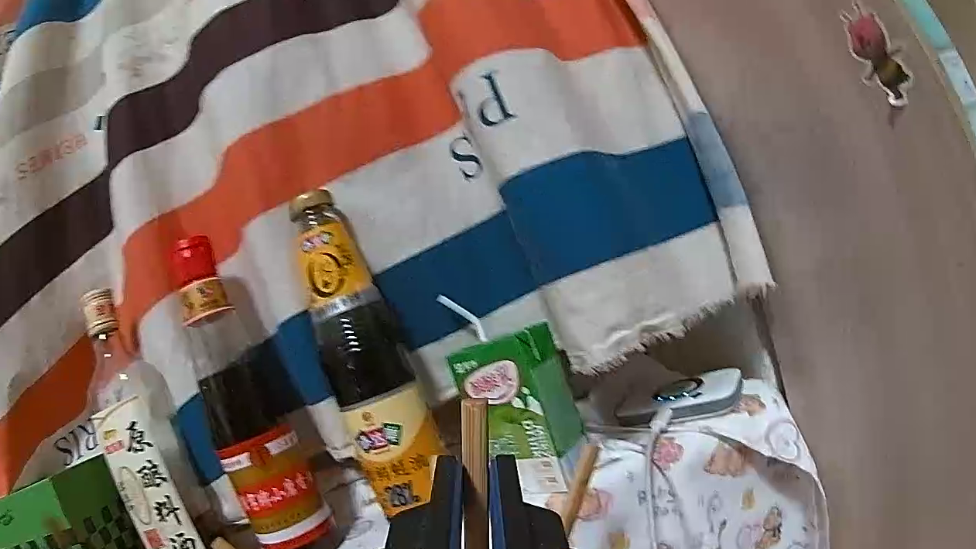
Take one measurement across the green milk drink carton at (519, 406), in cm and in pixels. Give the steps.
True size ≈ 10.9 cm
Edge pixels: (496, 337), (549, 494)
Apparent size = √((549 - 496)² + (494 - 337)²) = 166 px
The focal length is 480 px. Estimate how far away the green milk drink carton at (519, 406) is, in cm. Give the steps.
Depth = focal length × true size / apparent size = 480 × 10.9 / 166 = 31.5 cm
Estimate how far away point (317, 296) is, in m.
0.297
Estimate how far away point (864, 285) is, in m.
0.195
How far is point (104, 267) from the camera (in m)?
0.355
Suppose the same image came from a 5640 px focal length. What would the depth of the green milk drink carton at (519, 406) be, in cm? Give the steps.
Depth = focal length × true size / apparent size = 5640 × 10.9 / 166 = 370.3 cm
